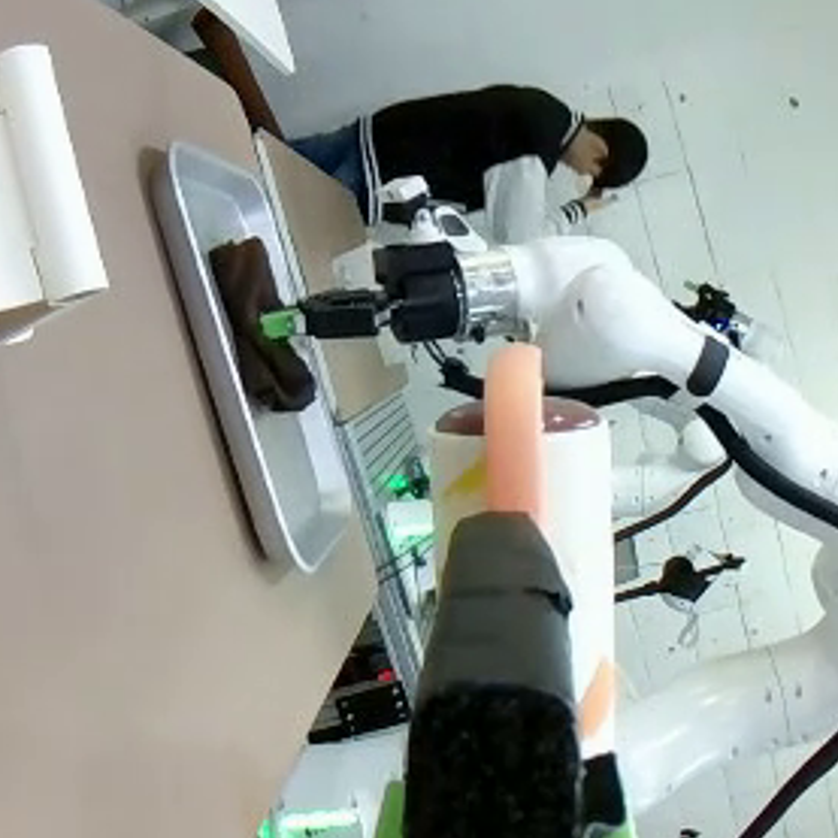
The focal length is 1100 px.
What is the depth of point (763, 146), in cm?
367.3
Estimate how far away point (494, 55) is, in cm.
372.9
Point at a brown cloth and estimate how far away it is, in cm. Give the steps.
Location: (276, 379)
Edge pixels: (227, 246), (288, 411)
Apparent size = √((288 − 227)² + (411 − 246)²) = 176 px
True size ≈ 15.4 cm
Depth = focal length × true size ÷ apparent size = 1100 × 15.4 ÷ 176 = 96.2 cm
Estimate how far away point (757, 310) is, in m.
3.770
